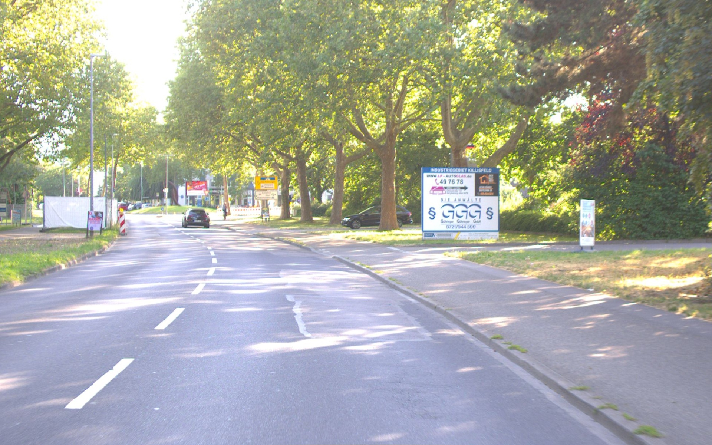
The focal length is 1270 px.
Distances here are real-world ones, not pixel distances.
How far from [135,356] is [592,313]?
766 centimetres

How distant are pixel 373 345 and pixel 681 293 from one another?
899cm

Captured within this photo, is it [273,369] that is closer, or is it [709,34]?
[273,369]

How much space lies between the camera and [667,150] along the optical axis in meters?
41.9

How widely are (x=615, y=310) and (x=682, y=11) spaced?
16.4 feet

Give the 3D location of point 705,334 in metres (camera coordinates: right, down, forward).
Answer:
(4.07, 1.34, 14.68)

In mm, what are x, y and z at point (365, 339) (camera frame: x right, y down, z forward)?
(136, 1408, 14813)

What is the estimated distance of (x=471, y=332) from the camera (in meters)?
16.4

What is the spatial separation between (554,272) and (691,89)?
8070 millimetres

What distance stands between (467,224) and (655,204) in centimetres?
882

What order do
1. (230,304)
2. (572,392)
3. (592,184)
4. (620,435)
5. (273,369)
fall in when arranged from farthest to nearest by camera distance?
(592,184), (230,304), (273,369), (572,392), (620,435)

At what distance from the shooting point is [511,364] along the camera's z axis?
1288 cm

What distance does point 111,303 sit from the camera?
65.6 ft

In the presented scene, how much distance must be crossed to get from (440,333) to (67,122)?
58556 millimetres

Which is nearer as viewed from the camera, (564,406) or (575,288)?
(564,406)

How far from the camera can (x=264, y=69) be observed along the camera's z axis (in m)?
66.8

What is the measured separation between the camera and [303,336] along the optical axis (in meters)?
14.9

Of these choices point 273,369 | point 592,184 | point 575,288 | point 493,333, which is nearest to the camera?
point 273,369

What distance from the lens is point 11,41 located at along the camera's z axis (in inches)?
2259

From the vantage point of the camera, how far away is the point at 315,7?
47.4m

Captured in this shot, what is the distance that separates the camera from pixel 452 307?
19463 mm

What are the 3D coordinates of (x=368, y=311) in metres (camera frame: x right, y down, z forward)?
(0.22, 1.38, 18.80)

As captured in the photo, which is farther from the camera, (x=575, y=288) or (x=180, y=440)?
(x=575, y=288)
